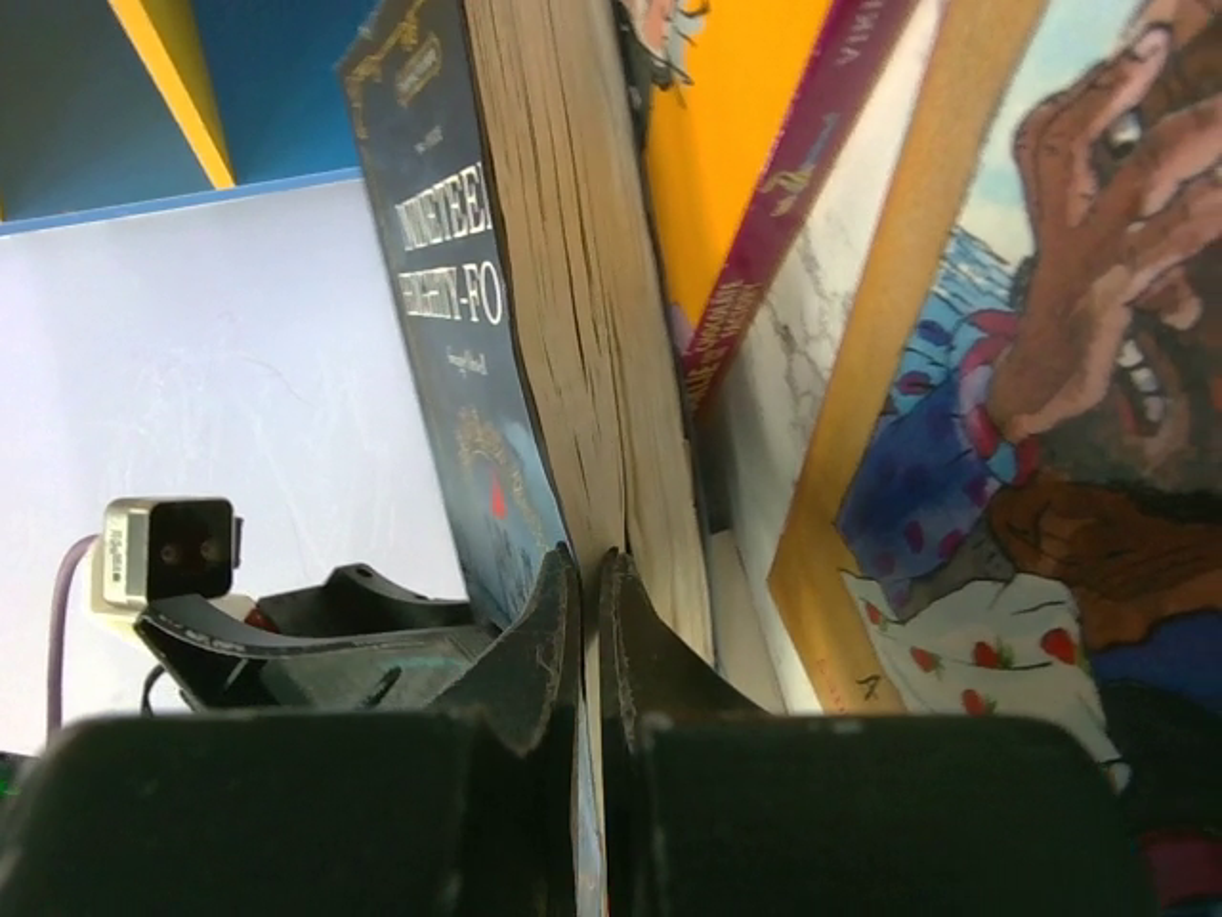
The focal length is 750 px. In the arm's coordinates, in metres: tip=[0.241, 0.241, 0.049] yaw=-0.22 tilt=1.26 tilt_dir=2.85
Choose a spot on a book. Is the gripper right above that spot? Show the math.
Book: at (999, 545)
Going straight down, the gripper lands at: (674, 544)
Gap right in the picture ≈ 0.049 m
Gap up in the picture ≈ 0.054 m
Picture right, in the arm's axes = (cos(yaw), sin(yaw)) = (cos(-0.22), sin(-0.22)) = (0.976, -0.218)
Picture up, in the arm's axes = (-sin(yaw), cos(yaw)) = (0.218, 0.976)
Move = gap right × picture right + gap up × picture up = 0.049 × (0.976, -0.218) + 0.054 × (0.218, 0.976) = (0.060, 0.042) m
Goal = tip + move = (0.241, 0.241) + (0.060, 0.042) = (0.301, 0.283) m
Distance to move = √(0.060² + 0.042²) = 0.073 m
Lined up (within 0.02 m)? 0.073 ≥ 0.02, so no
